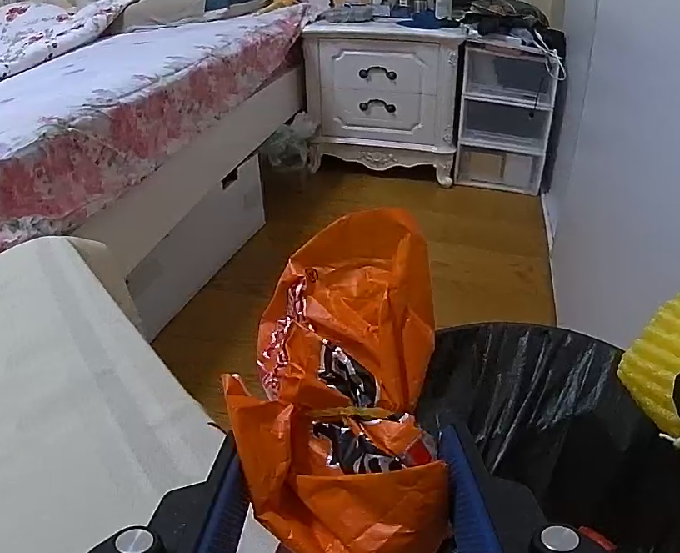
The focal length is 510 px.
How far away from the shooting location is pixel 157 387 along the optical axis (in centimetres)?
21.6

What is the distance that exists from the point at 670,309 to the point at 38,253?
369 mm

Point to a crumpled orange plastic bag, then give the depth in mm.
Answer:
(352,389), 109 mm

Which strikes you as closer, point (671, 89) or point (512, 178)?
point (671, 89)

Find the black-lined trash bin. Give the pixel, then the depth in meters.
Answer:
(530,373), 0.335 meters

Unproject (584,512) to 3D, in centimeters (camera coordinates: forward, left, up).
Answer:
(29.6, -16.9, -16.0)

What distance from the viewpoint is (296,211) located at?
1.66 m

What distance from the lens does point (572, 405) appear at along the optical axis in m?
0.32

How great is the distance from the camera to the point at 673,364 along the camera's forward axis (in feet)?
0.47

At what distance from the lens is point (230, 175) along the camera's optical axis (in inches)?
54.28

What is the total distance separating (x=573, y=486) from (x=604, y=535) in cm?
4.5

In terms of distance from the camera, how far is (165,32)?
146.6 centimetres

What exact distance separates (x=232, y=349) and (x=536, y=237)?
0.99m

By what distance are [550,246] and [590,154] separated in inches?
18.04

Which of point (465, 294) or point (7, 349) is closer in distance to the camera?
point (7, 349)

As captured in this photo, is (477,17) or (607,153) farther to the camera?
(477,17)

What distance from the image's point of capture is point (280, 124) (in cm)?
161.6

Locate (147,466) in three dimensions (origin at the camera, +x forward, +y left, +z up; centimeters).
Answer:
(18.1, 7.6, -7.4)

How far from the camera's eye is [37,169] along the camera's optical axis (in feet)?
2.24
